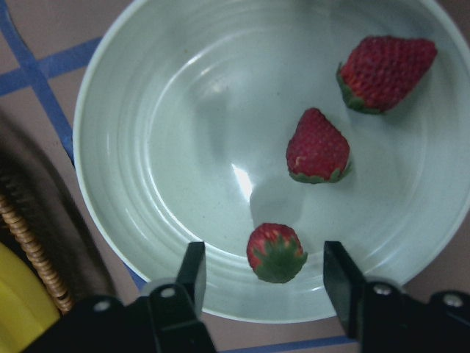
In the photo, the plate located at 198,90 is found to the left of the gripper.
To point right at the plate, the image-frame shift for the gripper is up.
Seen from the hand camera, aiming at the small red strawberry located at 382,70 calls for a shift up.
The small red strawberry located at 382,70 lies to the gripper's right.
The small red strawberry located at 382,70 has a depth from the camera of one hundred thirty-eight millimetres.
